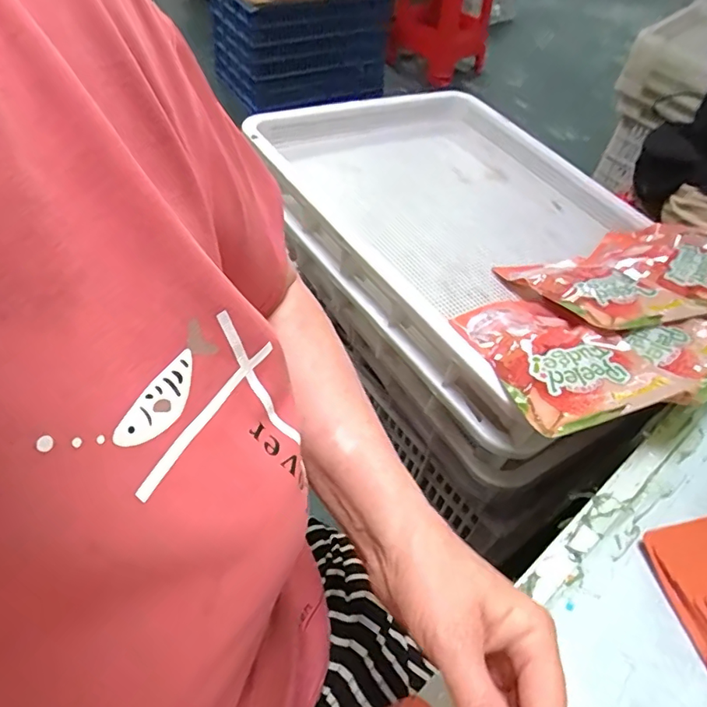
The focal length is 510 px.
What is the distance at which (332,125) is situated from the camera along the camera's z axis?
2.776 ft

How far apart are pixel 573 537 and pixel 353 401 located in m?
0.249

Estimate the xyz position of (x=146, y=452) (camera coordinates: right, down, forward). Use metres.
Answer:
(-0.076, 0.037, 0.187)

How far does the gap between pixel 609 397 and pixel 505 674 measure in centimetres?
28.4

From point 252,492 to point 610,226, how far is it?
806 mm

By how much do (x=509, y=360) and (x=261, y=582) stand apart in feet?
1.184

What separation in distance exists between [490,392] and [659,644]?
0.781 feet

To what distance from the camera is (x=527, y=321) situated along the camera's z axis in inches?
21.85

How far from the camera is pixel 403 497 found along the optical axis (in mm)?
292

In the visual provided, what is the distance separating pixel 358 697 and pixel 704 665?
0.275 meters

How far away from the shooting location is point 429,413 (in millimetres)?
629

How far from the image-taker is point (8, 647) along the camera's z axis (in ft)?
0.480

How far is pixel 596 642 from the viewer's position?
0.387 metres

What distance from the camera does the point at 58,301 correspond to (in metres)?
0.161

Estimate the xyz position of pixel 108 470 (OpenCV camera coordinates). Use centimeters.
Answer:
(-8.4, 4.0, 17.3)

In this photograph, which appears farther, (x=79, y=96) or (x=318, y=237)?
(x=318, y=237)

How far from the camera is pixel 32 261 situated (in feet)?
0.507

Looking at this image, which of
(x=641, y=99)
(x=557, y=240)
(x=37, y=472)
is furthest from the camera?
(x=641, y=99)

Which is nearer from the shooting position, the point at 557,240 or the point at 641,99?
the point at 557,240

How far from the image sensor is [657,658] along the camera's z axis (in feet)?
1.236

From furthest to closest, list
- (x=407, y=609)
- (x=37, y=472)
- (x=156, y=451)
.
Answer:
1. (x=407, y=609)
2. (x=156, y=451)
3. (x=37, y=472)

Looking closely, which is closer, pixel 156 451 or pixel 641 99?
pixel 156 451

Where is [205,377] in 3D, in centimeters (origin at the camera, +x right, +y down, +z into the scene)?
(-6.1, 1.0, 21.0)
